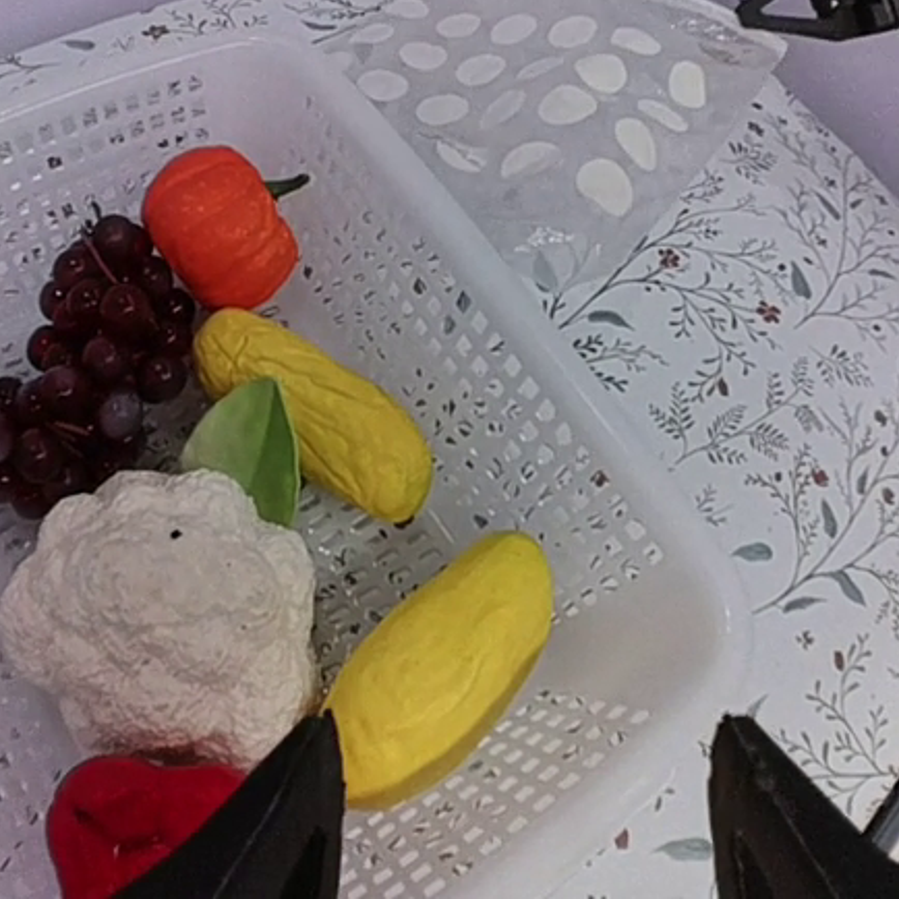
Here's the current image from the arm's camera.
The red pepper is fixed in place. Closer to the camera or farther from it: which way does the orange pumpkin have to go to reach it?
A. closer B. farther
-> A
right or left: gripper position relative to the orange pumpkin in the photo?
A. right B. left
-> A
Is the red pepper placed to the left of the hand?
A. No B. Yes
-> B
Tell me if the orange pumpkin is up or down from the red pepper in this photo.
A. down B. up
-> B
